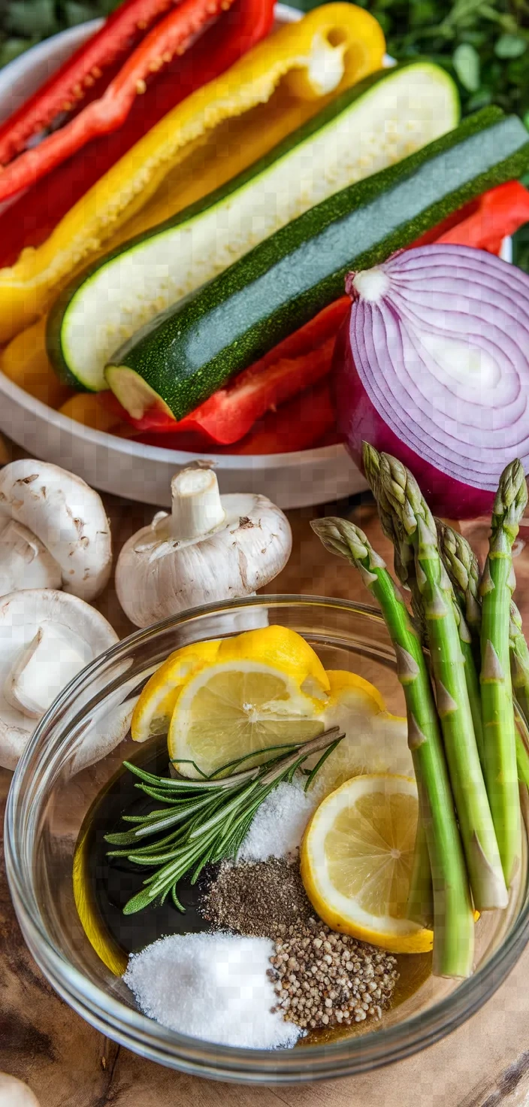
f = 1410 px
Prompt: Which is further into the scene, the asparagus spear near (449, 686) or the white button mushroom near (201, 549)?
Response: the white button mushroom

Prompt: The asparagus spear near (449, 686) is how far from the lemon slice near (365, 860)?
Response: ~0.059 metres

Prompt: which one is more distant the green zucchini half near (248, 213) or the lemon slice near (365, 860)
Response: the green zucchini half

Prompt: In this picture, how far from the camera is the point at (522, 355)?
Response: ~0.530 metres

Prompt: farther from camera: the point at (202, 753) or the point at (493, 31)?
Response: the point at (493, 31)

